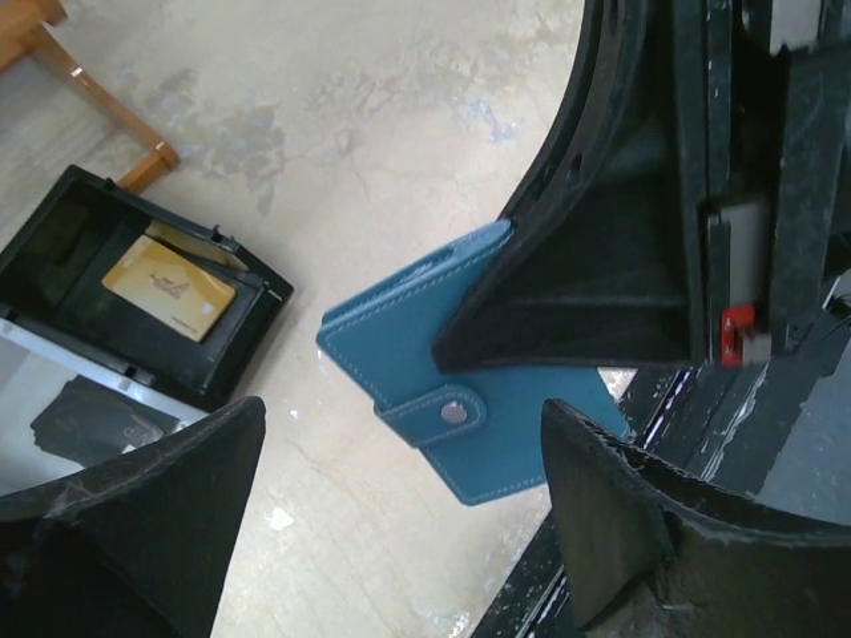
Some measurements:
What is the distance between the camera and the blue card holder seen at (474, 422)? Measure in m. 0.192 metres
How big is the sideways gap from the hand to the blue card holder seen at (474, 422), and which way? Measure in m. 0.024 metres right
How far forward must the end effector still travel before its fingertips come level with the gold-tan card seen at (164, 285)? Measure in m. 0.238 metres
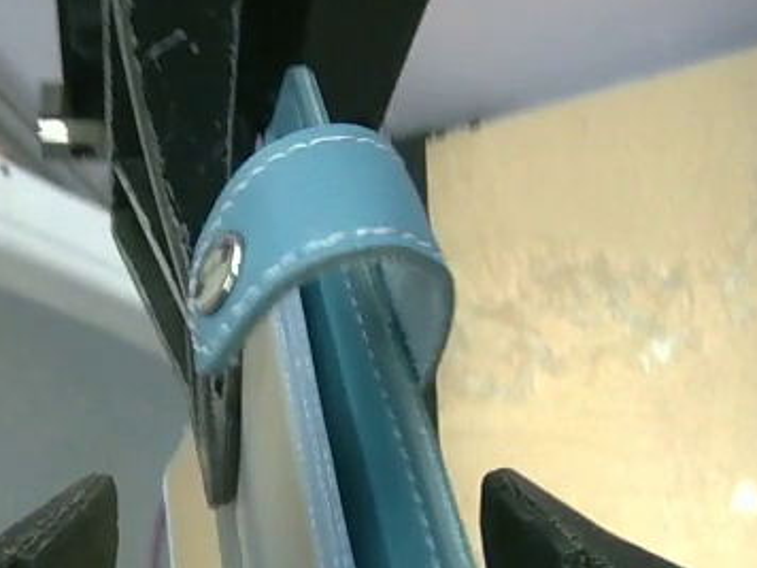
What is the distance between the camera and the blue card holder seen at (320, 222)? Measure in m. 0.099 metres
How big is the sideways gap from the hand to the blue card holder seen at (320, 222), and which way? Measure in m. 0.003 metres right
